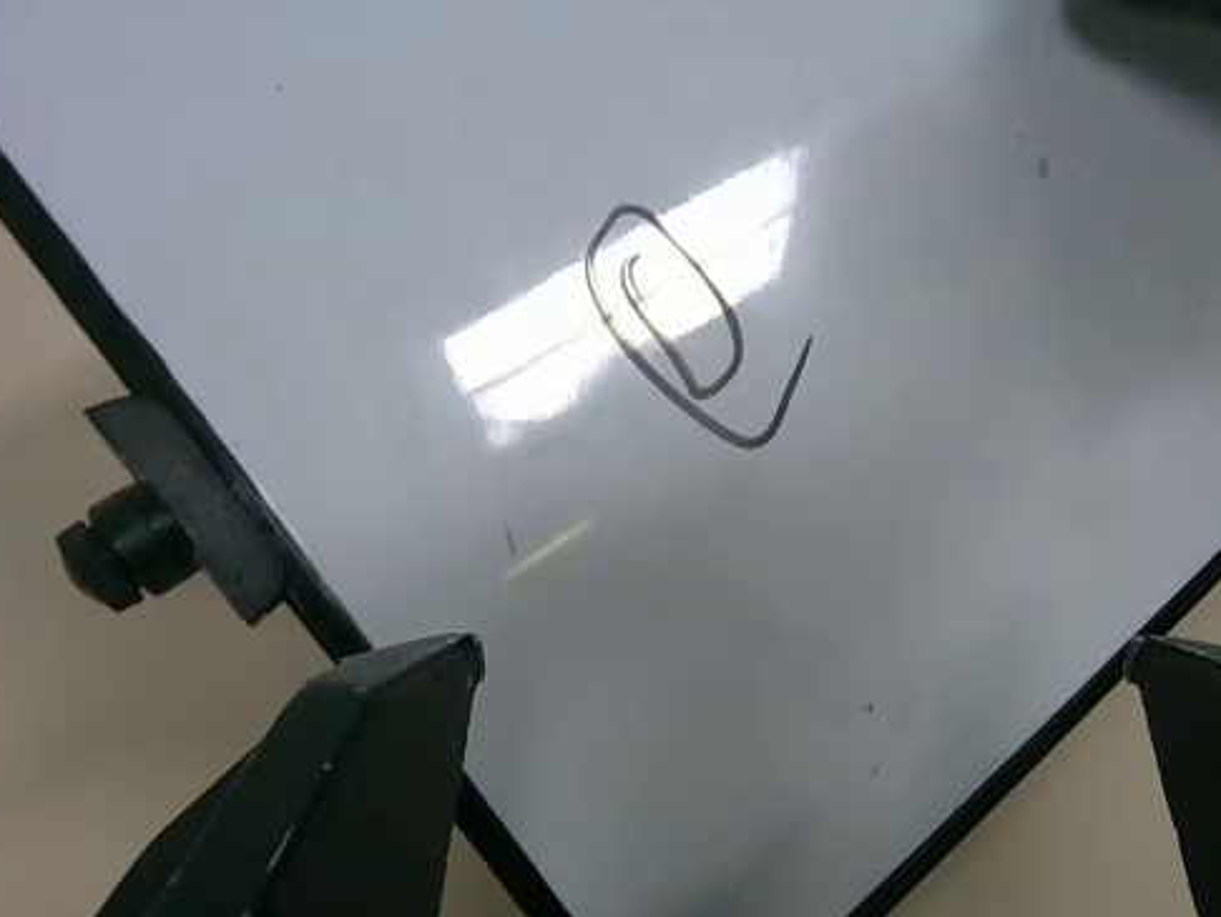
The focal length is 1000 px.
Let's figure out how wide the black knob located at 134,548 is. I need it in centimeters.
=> around 1.3 cm
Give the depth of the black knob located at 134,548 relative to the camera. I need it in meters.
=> around 0.113 m
